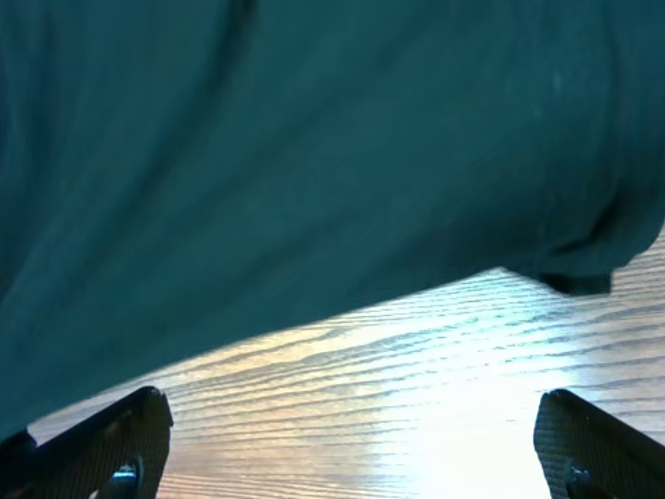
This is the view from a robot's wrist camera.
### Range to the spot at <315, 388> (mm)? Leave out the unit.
302

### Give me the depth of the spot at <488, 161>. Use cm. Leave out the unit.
21.7

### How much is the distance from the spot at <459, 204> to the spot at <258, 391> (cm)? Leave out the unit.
19.5

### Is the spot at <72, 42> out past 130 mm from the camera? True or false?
True

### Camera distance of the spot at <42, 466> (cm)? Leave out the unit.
6.3

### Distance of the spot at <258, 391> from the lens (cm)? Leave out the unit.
32.3

